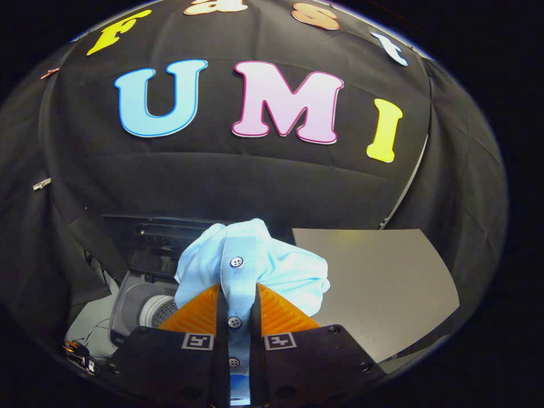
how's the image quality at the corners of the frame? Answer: The corners are black from the round fisheye view.
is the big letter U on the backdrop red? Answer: no, it's light blue
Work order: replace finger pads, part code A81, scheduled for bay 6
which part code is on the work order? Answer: A81
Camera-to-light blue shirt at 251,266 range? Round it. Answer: around 5 in
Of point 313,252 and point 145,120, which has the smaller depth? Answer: point 313,252
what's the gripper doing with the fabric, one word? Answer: holding
